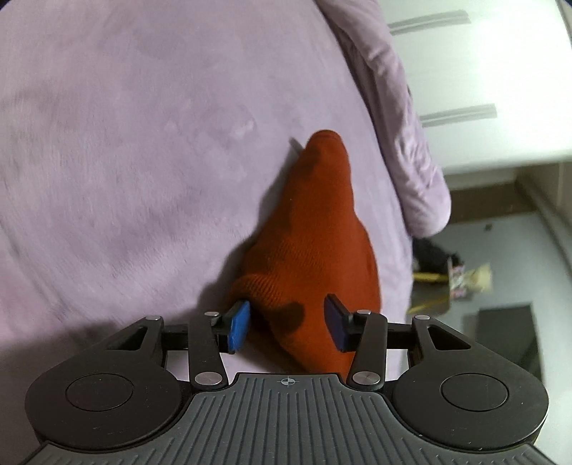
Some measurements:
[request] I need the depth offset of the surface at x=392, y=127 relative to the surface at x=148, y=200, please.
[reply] 0.592 m.
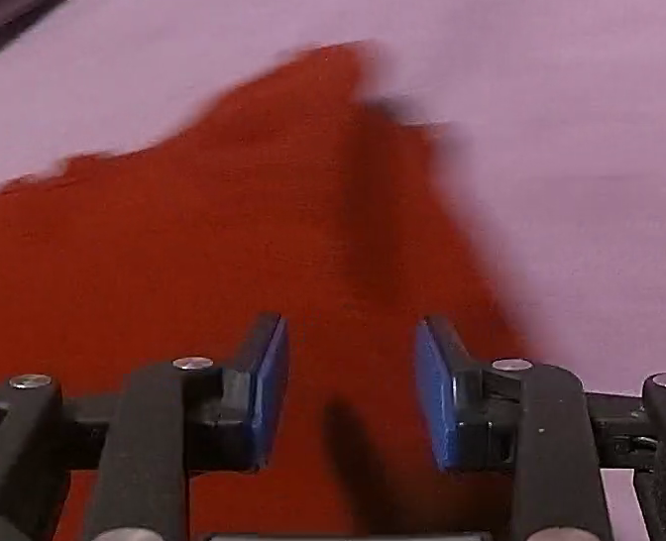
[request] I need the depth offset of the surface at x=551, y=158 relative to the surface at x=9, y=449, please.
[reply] 0.152 m.
